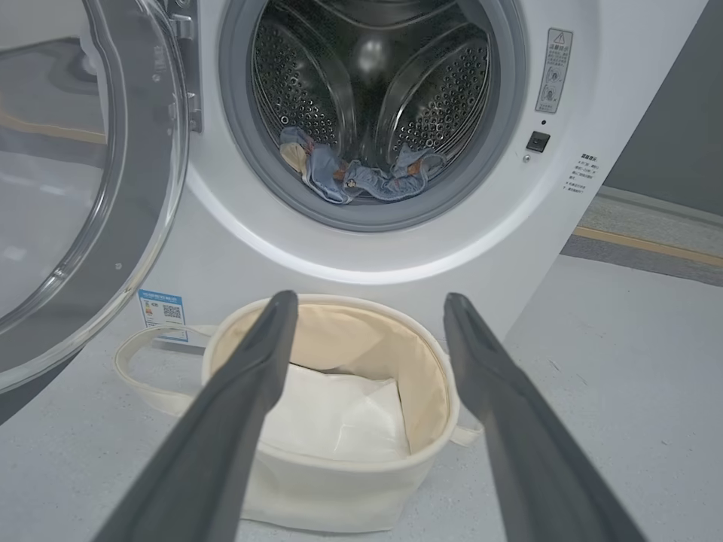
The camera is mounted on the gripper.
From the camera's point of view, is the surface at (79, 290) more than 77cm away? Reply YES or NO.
NO
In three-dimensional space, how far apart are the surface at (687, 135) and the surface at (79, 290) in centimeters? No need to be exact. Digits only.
188
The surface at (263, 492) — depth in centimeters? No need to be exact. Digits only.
42
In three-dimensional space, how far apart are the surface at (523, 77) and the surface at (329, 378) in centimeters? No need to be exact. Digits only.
50
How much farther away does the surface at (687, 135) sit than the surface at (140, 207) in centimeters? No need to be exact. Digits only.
99
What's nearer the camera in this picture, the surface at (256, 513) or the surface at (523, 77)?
surface at (523, 77)
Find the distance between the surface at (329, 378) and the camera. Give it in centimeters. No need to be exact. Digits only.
61
